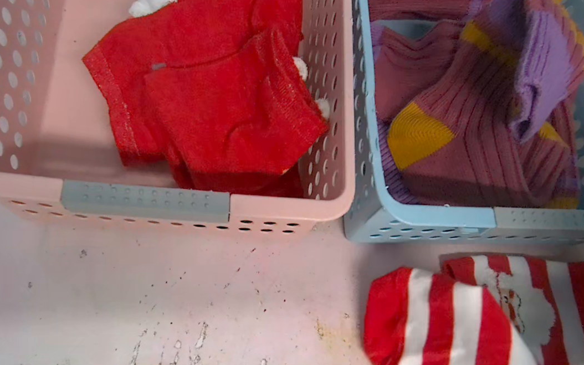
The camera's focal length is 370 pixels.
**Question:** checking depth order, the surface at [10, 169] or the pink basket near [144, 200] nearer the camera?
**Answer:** the pink basket near [144, 200]

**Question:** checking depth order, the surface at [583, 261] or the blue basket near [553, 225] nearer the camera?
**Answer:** the blue basket near [553, 225]

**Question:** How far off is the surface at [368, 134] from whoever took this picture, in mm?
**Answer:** around 218 mm

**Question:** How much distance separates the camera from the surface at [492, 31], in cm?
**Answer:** around 27.1 cm

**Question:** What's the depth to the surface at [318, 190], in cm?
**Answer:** around 24.3 cm

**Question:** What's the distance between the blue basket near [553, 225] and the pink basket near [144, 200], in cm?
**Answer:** around 21.9 cm

